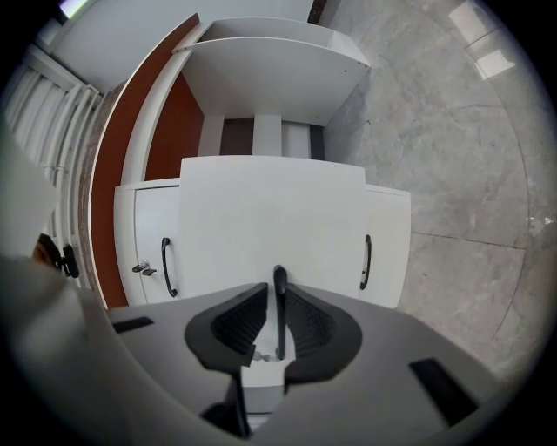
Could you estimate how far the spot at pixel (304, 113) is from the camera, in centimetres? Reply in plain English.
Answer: It's roughly 58.3 cm from the lens.
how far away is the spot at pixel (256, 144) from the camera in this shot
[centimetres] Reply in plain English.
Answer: It's 60.5 cm away.
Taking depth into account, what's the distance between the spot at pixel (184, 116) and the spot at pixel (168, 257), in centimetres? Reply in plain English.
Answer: 56.7 cm or so.
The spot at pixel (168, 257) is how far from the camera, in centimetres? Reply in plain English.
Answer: Roughly 18.2 cm.
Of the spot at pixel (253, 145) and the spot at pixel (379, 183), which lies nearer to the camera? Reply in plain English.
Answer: That's the spot at pixel (379, 183).
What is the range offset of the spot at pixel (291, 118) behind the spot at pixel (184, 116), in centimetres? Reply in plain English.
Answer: 24.5 cm more distance.
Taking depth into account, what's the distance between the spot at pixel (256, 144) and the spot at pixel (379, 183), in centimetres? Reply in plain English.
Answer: Roughly 57.7 cm in a straight line.
